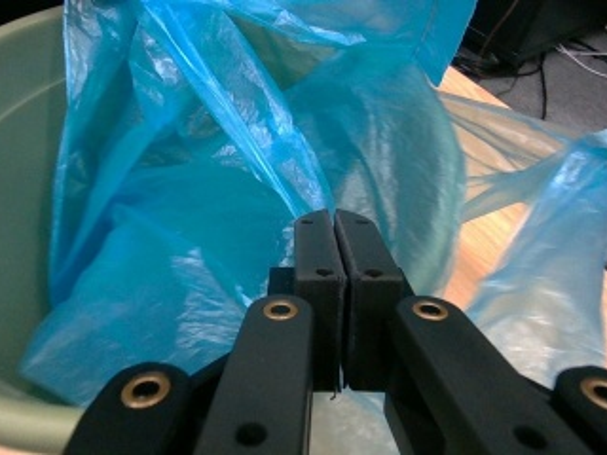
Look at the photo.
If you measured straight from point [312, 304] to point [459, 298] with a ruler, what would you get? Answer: ~11.5 inches.
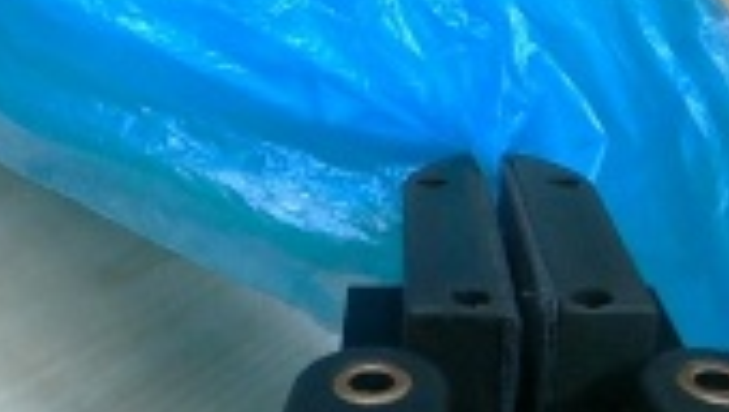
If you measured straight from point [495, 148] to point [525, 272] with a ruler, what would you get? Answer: ~1.6 inches.
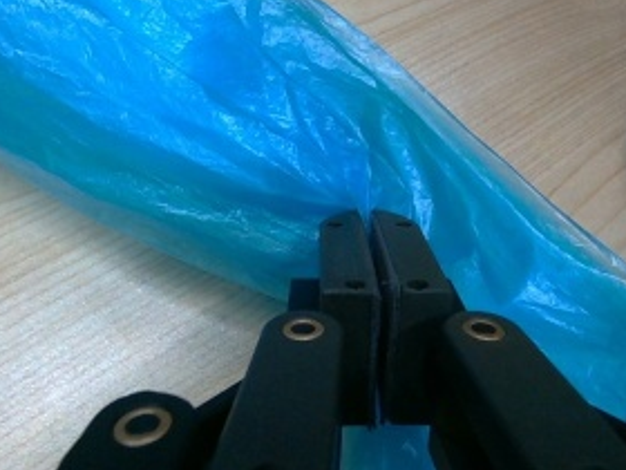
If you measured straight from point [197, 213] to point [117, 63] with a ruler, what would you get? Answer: ~1.7 inches.
